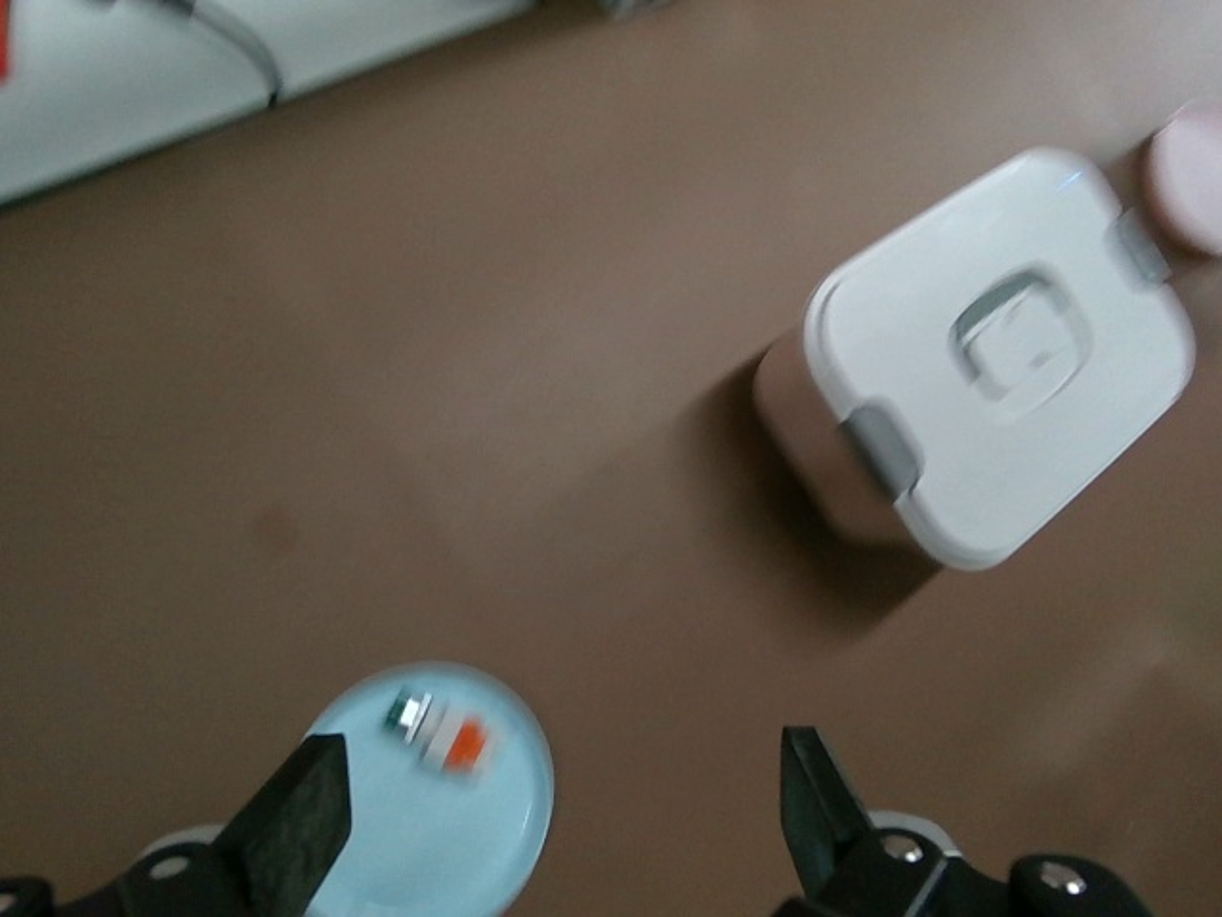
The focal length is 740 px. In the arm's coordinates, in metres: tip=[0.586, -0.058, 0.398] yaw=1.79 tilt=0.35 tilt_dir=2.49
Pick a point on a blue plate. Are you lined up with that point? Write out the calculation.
Blue plate: pixel (443, 845)
Spot straight below the gripper: (460, 624)
Offset right in the image ≈ -0.011 m
Offset up in the image ≈ -0.152 m
Image right, in the arm's axes = (cos(yaw), sin(yaw)) = (cos(1.79), sin(1.79)) = (-0.217, 0.976)
Image up, in the arm's axes = (-sin(yaw), cos(yaw)) = (-0.976, -0.217)
Move = offset right · image right + offset up · image up = -0.011 · (-0.217, 0.976) + (-0.152) · (-0.976, -0.217) = (0.151, 0.022) m
New position = tip + move = (0.586, -0.058) + (0.151, 0.022) = (0.737, -0.036) m
Length of the move = √(0.151² + 0.022²) = 0.153 m
Lined up (within 0.02 m)? 0.153 ≥ 0.02, so no
